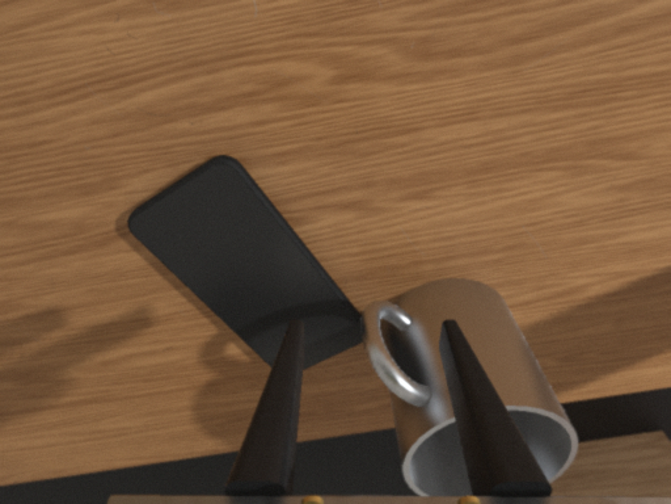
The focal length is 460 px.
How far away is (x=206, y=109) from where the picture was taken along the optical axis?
212 mm

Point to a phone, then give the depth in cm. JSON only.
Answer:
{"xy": [245, 261], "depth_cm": 25.1}

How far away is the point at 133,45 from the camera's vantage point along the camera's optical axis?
7.71 inches

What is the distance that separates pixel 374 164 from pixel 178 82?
0.10 meters

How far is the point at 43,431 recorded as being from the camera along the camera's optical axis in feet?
1.10

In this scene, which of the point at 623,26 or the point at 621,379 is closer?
the point at 623,26

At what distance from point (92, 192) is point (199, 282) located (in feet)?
0.23

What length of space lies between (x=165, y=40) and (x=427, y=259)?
0.17 metres

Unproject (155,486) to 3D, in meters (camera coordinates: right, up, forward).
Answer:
(-0.785, -1.020, 1.997)

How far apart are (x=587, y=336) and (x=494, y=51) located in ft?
0.67

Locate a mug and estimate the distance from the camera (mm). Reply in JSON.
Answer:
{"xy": [433, 399], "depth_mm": 214}

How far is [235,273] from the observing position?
255mm

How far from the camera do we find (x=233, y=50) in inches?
7.82

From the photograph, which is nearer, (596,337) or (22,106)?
(22,106)

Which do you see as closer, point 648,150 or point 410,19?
point 410,19

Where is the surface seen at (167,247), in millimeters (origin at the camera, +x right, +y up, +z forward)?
(-89, 2, 243)

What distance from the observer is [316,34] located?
19.7cm

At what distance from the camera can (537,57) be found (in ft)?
0.67

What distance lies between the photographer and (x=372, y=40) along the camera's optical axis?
0.20m
